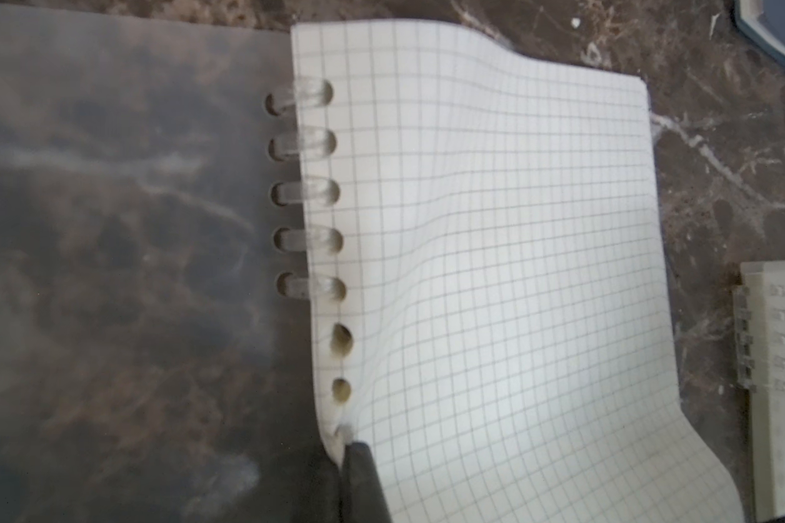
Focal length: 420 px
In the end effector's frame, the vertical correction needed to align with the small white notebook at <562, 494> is 3 centimetres down.
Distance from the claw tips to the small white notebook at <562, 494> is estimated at 7 centimetres.
